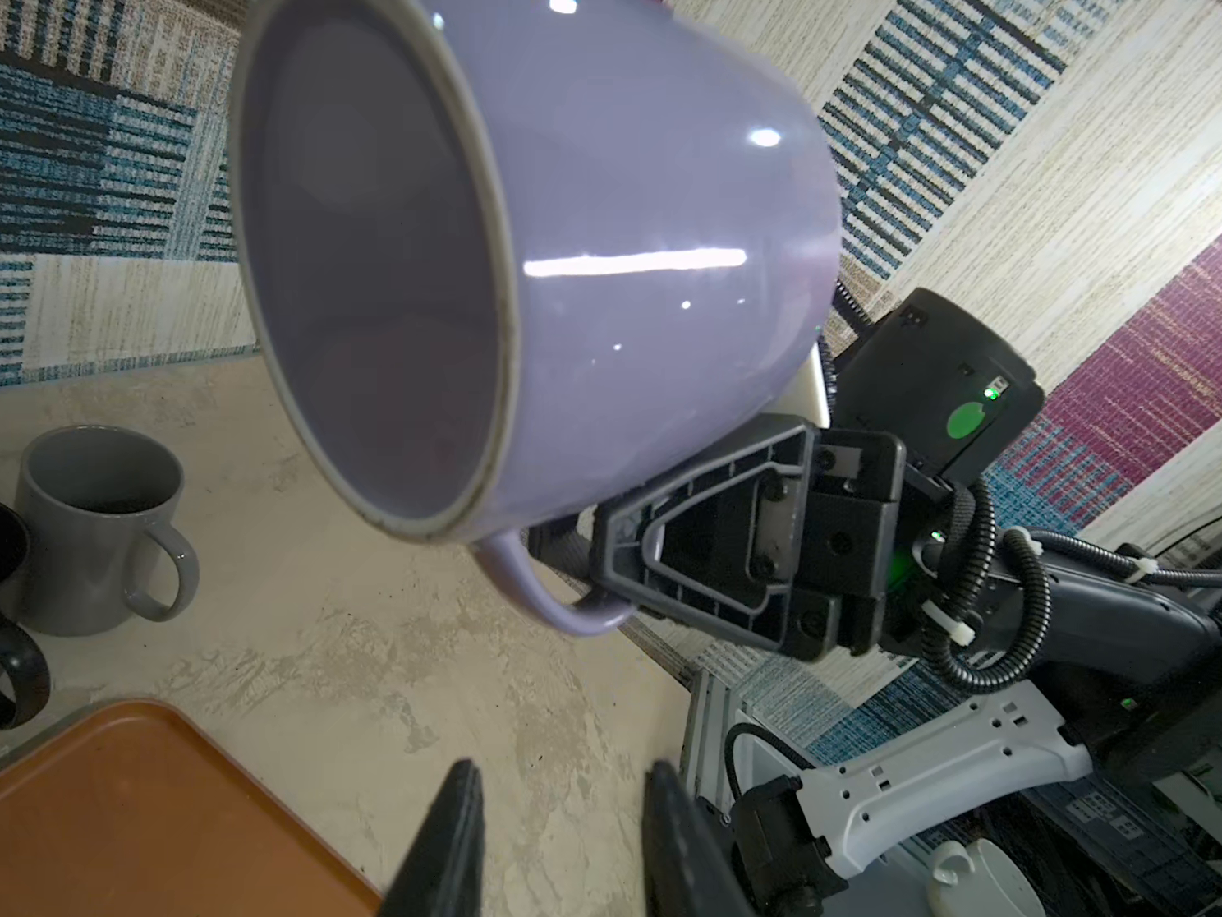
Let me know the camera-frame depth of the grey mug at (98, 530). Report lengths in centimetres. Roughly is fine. 34 cm
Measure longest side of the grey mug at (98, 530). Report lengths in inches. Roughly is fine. 5 in
